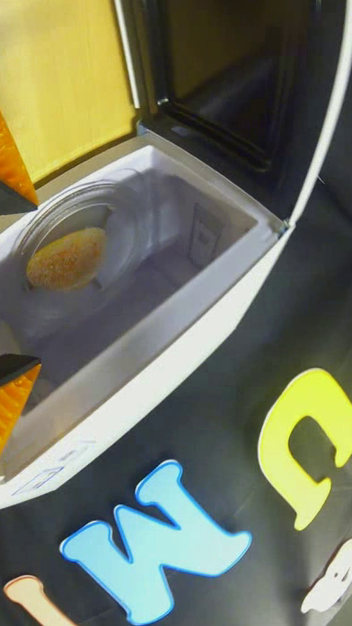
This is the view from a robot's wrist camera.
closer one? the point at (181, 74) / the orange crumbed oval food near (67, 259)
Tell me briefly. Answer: The point at (181, 74) is closer to the camera.
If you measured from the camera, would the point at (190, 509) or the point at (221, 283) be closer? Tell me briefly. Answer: Should be the point at (221, 283).
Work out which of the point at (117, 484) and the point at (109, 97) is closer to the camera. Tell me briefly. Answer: The point at (109, 97), I think.
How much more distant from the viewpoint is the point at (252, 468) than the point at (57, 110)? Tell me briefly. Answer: It's 278 millimetres farther away.
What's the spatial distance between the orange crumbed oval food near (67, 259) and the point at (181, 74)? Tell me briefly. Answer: Around 246 millimetres.
